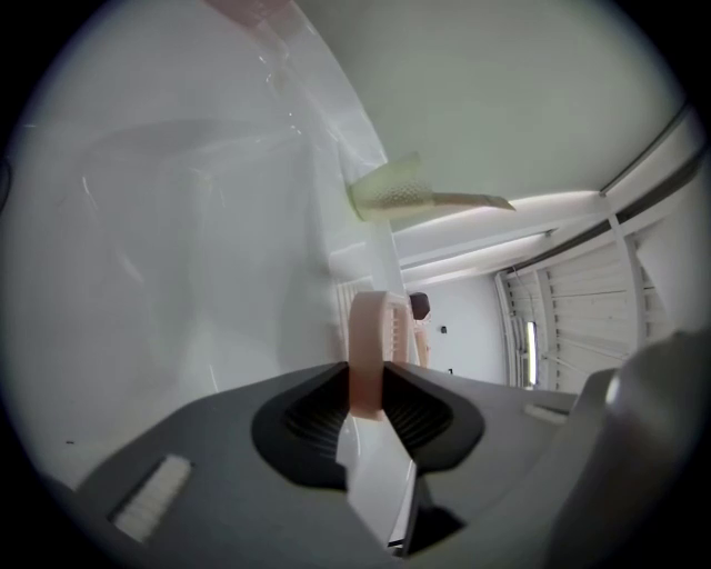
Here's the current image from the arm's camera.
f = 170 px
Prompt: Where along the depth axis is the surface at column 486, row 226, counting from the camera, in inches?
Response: about 35.1 inches

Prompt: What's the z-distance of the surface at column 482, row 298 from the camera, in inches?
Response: about 137.8 inches

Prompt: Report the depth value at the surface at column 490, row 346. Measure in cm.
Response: about 326.9 centimeters

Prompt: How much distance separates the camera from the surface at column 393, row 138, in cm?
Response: about 40.1 centimeters

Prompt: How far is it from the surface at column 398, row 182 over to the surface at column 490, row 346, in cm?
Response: about 470.5 centimeters

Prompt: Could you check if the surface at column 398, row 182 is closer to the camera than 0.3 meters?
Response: yes

